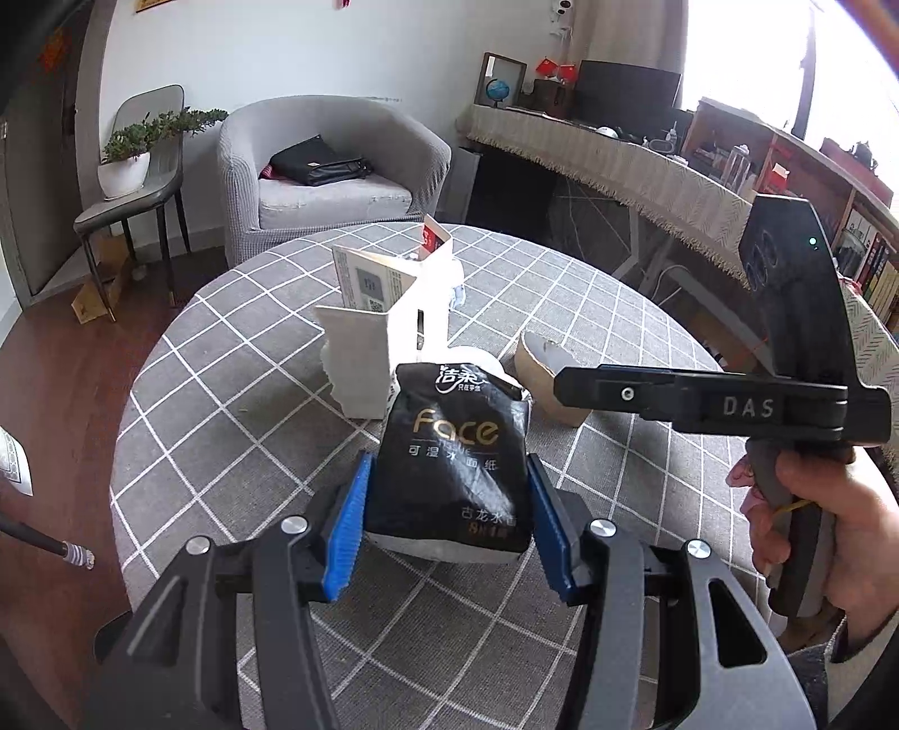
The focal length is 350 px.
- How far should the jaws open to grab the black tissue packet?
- ~49 millimetres
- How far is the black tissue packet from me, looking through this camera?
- ~104 millimetres
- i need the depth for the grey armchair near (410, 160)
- ~966 millimetres
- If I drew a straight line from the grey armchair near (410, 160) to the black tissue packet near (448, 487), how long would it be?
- ~1131 millimetres
